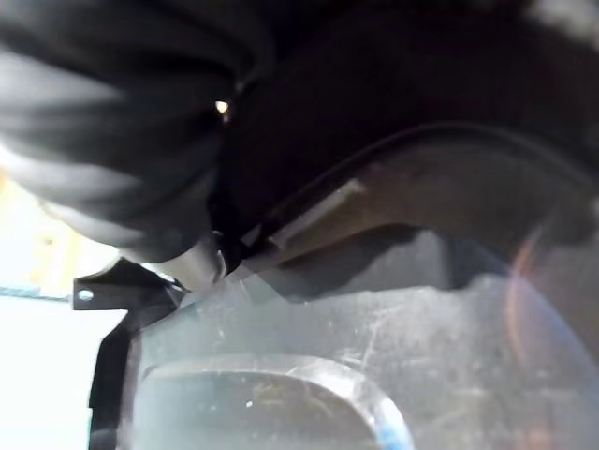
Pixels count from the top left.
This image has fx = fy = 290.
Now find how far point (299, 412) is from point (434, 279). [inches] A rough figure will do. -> Approximately 3 in.
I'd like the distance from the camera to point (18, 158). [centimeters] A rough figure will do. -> Approximately 6 cm.
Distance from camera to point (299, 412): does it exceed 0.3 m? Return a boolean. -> False
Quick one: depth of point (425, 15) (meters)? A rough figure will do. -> Approximately 0.09 m.
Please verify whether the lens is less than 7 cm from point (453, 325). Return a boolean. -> False
